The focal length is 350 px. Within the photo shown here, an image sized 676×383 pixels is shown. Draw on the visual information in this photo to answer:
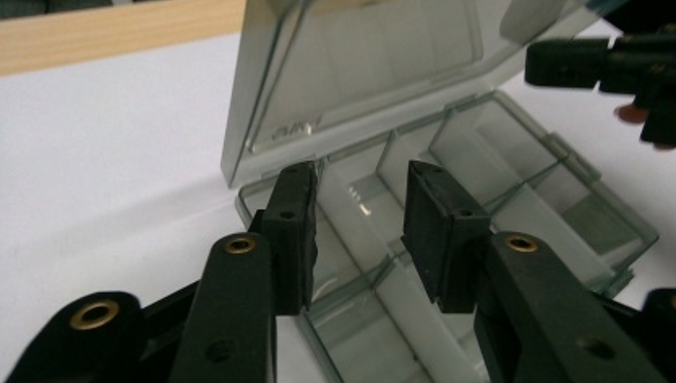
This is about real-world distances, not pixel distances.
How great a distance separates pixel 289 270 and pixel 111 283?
147 millimetres

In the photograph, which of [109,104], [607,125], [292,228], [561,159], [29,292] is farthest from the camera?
[607,125]

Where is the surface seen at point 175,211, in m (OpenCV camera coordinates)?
(-0.093, 0.012, 0.200)

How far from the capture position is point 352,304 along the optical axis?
7.33 inches

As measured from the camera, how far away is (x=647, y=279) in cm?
22.8

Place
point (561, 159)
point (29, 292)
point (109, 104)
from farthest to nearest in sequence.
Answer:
point (109, 104)
point (561, 159)
point (29, 292)

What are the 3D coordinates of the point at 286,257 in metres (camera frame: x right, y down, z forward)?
(-0.011, 0.014, 0.072)

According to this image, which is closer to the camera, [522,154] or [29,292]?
[29,292]

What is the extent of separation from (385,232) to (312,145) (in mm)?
71

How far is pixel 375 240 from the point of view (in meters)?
0.17

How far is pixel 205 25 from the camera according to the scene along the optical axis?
32.4 centimetres

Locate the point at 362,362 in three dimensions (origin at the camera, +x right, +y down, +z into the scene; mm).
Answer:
(12, 84, 172)

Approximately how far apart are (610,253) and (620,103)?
20.8cm

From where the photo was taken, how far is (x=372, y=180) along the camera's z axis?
232mm

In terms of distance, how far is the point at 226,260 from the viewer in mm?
61

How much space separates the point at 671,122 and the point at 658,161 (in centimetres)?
15.9

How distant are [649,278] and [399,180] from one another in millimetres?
177

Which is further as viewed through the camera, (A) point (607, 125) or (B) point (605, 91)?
(A) point (607, 125)

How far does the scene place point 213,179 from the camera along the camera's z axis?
8.50 inches

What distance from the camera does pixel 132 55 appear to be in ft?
0.86

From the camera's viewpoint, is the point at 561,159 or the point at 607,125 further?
the point at 607,125

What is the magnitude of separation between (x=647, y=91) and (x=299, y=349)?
0.691 ft

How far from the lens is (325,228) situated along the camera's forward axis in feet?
0.69
